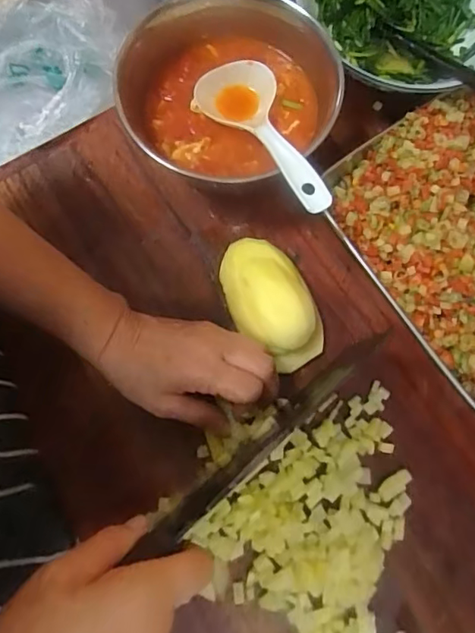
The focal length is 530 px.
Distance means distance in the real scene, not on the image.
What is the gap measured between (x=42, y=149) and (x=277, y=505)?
34.2 cm

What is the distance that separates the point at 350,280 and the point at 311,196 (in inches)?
4.79

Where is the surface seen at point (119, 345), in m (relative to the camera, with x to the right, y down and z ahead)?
(-0.079, 0.015, 0.390)

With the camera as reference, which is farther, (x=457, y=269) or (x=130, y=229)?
(x=130, y=229)

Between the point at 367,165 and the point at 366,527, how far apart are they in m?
0.27

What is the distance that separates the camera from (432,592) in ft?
1.39

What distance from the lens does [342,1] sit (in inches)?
16.94

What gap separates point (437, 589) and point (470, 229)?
268mm

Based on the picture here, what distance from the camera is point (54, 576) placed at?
28.7cm

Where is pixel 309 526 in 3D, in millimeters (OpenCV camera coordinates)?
(54, 145, 421)

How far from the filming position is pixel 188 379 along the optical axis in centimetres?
38.3

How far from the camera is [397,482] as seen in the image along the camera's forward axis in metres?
0.42

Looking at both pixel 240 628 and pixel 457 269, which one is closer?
pixel 457 269

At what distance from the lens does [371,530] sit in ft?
1.37

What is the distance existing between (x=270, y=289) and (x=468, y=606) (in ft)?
0.88

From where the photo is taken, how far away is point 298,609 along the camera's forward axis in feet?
1.38

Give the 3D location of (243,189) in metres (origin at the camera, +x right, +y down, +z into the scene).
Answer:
(0.005, -0.107, 0.432)

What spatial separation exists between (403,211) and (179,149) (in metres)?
0.18

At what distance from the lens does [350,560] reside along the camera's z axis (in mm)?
410

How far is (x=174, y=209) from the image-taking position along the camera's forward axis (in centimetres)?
45.9
